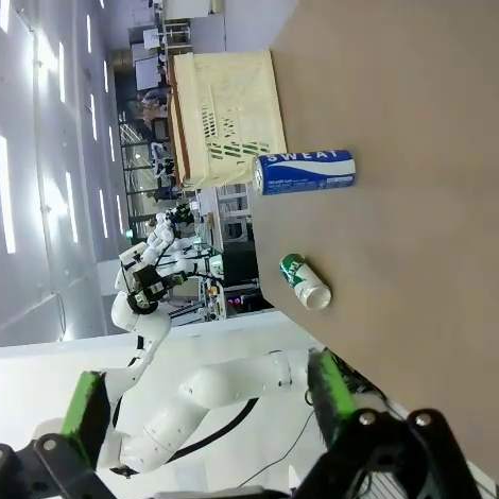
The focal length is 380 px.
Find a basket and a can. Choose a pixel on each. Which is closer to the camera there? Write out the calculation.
Basket: at (226, 90), depth ≈ 68.7 cm
Can: at (292, 172), depth ≈ 46.0 cm
Compare the depths: 46.0 < 68.7
Answer: can
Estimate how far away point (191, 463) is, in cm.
188.4
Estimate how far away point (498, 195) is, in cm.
23.7
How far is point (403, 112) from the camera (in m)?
0.34
